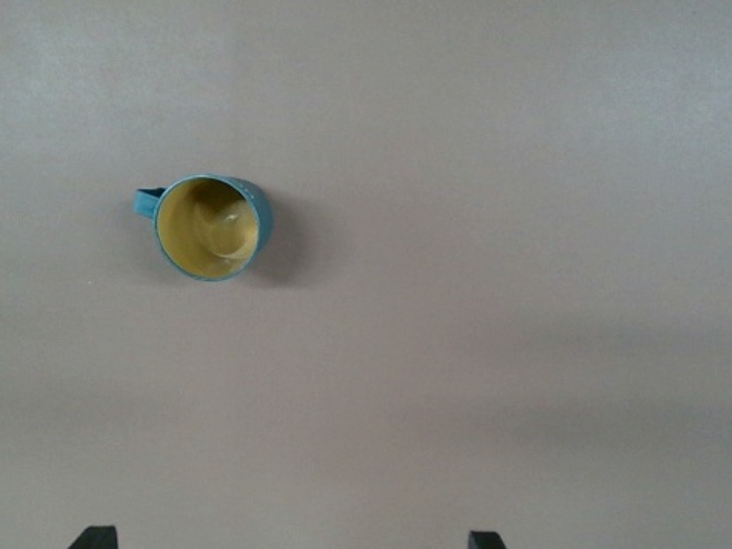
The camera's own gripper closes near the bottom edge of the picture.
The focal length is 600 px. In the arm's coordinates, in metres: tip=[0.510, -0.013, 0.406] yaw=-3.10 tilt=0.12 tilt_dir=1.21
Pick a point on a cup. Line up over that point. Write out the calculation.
Cup: pixel (212, 220)
Where the gripper would land: (342, 292)
Offset right in the picture ≈ -0.118 m
Offset up in the picture ≈ 0.068 m
Picture right, in the arm's axes = (cos(yaw), sin(yaw)) = (cos(-3.10), sin(-3.10)) = (-0.999, -0.042)
Picture up, in the arm's axes = (-sin(yaw), cos(yaw)) = (0.042, -0.999)
Move = offset right * picture right + offset up * picture up = -0.118 * (-0.999, -0.042) + 0.068 * (0.042, -0.999) = (0.121, -0.063) m
Target = tip + move = (0.510, -0.013) + (0.121, -0.063) = (0.631, -0.076) m
Length of the move = sqrt(0.121^2 + (-0.063)^2) = 0.136 m
Lined up before moving (within 0.02 m)? 0.136 >= 0.02, so no
